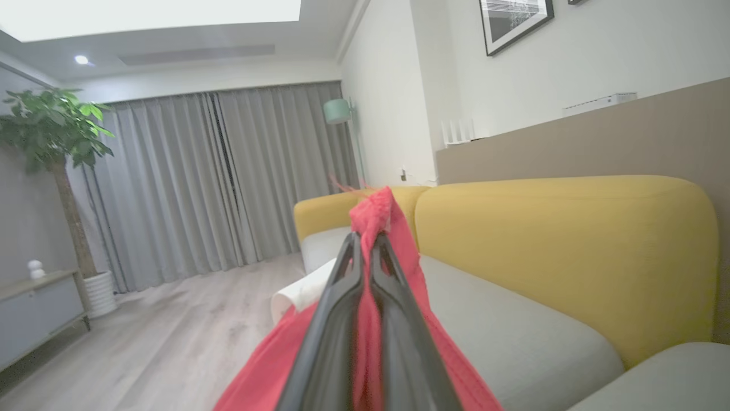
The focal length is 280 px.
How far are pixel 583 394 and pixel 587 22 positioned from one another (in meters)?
1.360

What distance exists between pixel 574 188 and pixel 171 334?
227.4cm

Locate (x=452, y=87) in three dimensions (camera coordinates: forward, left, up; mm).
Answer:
(1899, -586, 788)

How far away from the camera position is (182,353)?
1.502 m

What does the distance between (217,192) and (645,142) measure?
11.395 feet

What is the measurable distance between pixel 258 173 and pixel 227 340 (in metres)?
2.152

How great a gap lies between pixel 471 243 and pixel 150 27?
9.481 ft

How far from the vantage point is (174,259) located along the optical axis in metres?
3.075

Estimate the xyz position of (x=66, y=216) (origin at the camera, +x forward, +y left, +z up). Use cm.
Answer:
(221.4, 249.6, -8.9)

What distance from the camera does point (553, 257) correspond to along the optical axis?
0.793 m

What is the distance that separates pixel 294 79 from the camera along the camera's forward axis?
334.2 cm

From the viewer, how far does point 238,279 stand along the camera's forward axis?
2.751m

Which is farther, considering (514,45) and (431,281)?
(514,45)

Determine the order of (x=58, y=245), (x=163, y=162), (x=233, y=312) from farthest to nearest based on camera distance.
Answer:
(x=163, y=162) → (x=58, y=245) → (x=233, y=312)

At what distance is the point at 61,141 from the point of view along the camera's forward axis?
211.7cm

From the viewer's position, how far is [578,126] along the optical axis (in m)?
0.976

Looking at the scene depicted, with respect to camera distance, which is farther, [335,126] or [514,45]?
[335,126]

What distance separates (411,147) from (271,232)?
82.11 inches

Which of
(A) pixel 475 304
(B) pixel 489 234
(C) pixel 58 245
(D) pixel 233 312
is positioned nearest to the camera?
(A) pixel 475 304

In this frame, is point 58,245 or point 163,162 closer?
point 58,245

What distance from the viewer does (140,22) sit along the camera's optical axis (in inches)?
83.95

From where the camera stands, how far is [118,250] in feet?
9.445

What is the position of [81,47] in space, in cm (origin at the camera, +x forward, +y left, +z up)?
(228.1, 241.4, 134.8)
